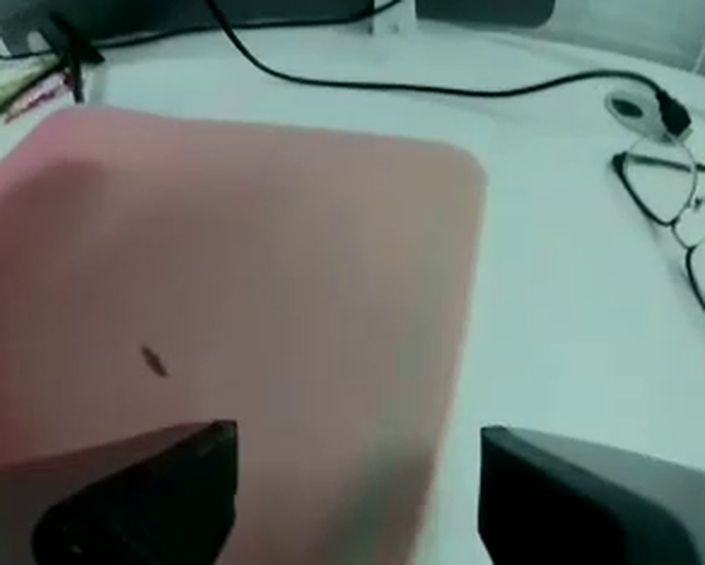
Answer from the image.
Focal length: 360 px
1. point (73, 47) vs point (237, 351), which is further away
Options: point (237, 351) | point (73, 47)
point (73, 47)
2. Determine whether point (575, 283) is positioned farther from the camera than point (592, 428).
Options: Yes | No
Yes
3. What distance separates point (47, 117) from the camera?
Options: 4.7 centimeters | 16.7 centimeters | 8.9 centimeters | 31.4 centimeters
31.4 centimeters
